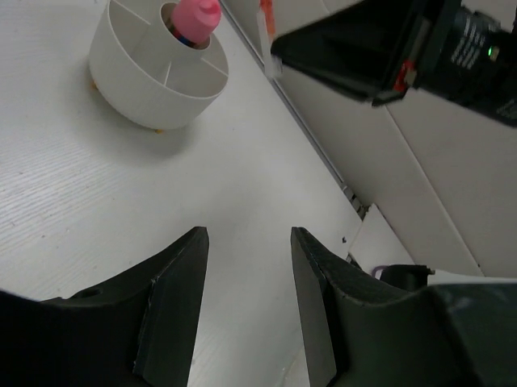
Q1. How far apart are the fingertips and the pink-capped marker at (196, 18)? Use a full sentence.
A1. The straight-line distance between the gripper tips and the pink-capped marker at (196, 18) is 25.8 cm.

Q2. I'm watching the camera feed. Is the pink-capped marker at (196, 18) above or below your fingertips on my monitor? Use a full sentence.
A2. The pink-capped marker at (196, 18) appears above the fingertips in the image.

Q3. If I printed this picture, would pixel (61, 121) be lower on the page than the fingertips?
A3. No.

